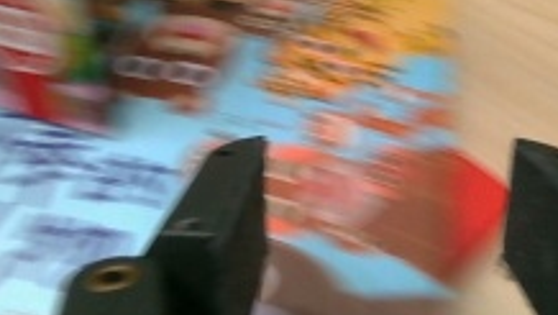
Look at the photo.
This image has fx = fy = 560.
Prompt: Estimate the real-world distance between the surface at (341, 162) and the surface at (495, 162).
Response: Around 3 in

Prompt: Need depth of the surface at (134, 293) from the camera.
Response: Around 3 in

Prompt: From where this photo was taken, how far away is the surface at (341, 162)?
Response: Around 7 in

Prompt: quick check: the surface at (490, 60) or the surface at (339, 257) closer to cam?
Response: The surface at (339, 257)

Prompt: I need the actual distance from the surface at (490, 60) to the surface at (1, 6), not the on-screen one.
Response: Around 7 in

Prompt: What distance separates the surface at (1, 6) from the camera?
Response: Around 7 in

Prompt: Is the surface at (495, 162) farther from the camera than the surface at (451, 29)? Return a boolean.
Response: False

